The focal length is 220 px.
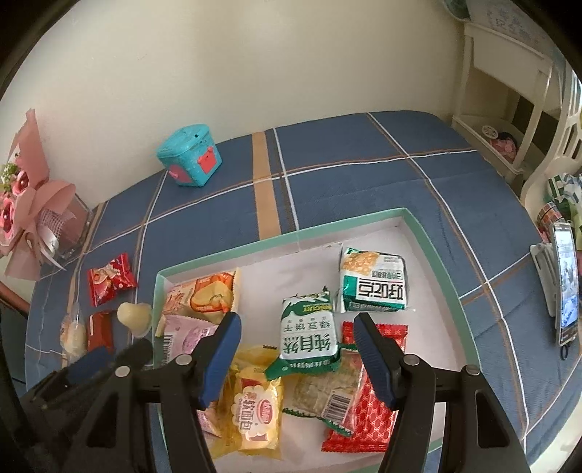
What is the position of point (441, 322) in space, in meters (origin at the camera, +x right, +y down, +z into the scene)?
(0.141, 0.064, 0.176)

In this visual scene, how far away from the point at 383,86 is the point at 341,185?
0.286 meters

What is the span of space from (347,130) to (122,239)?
0.442 metres

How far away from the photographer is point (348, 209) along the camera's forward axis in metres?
0.257

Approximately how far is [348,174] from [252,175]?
0.454 ft

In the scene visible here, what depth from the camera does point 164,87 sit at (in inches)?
10.20

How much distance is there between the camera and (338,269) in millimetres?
223

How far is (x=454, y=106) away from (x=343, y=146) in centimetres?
37.4

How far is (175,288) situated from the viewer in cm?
20.3

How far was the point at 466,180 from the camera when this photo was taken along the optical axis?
10.17 inches

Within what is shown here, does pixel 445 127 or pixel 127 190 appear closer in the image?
pixel 445 127

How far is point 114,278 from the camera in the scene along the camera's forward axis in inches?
8.98

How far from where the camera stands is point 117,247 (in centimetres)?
29.7

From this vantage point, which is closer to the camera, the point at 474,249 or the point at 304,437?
the point at 304,437

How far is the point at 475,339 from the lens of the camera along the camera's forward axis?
160 millimetres

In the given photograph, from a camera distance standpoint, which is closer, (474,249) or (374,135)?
(474,249)

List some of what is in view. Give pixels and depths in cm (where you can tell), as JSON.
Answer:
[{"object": "pink bouquet", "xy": [29, 207]}, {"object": "teal toy box", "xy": [189, 156], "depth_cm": 28.0}, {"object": "stand", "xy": [546, 278]}, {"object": "green-and-white biscuit pack", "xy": [309, 334], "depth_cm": 15.0}, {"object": "yellow bread pack", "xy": [255, 404], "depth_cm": 13.1}, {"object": "shallow green-rimmed box", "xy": [418, 225], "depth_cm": 20.1}]

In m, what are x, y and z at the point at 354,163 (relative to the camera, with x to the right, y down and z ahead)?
(0.086, -0.134, 0.296)
